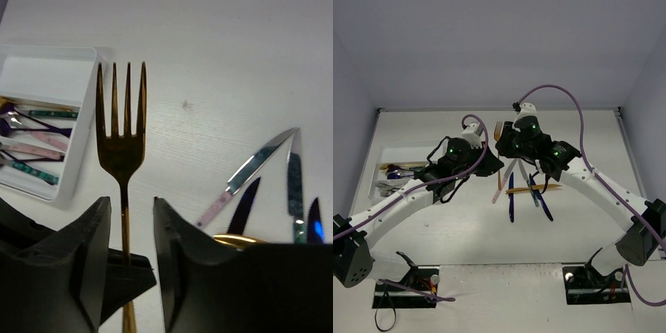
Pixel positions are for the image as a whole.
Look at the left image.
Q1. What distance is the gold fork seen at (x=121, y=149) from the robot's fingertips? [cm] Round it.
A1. The gap is 3 cm.

